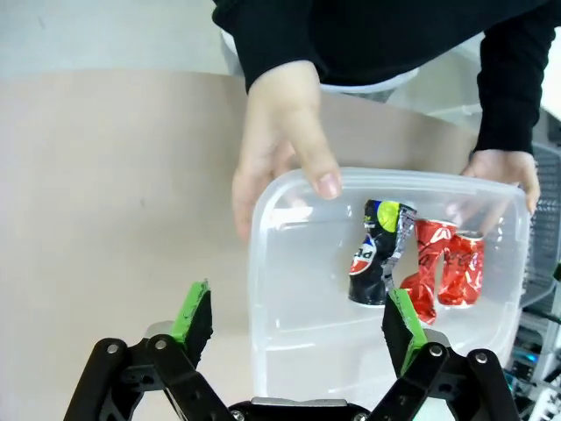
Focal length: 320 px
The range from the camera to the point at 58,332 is 33.6 cm.
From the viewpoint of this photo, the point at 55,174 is 32.9 cm away.
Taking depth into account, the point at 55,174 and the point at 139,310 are 20.7 cm apart.
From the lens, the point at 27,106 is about 30.7 cm away.
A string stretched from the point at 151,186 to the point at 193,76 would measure 15.2 cm.
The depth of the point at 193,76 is 37.8 cm.
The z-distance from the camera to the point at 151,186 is 37.1 cm.
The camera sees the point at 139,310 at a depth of 37.3 cm.
